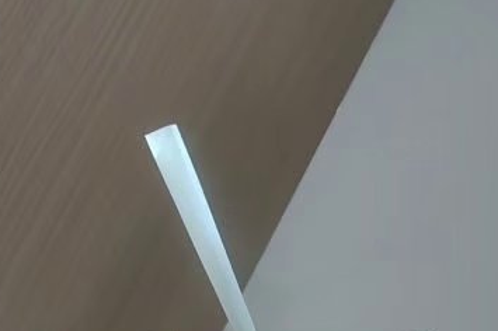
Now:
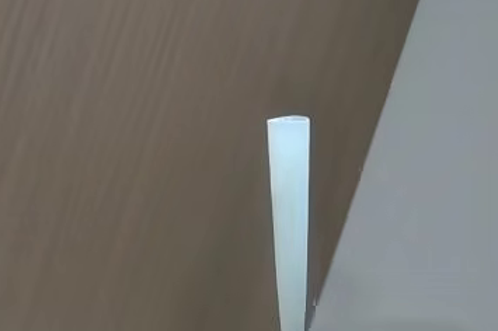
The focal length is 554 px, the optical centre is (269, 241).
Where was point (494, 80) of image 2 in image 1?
[436, 119]
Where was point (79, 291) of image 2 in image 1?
out of view
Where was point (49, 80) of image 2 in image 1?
[5, 29]
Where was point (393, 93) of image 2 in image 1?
[341, 114]
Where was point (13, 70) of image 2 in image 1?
out of view
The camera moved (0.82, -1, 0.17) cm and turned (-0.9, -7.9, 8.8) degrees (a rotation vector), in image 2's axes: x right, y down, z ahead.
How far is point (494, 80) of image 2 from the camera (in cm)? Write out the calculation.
In image 1: (436, 119)
Lens distortion: small
Corrected for the turn = (436, 119) rotated by (0.9, 7.9, -8.8) degrees = (501, 72)
Parallax in y = 72 − 80 = -8 px, too small to triangulate
Depth ≈ 69.7 cm
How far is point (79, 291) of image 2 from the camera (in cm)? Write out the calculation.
In image 1: out of view, so can't triangulate
Depth ≈ 44.4 cm
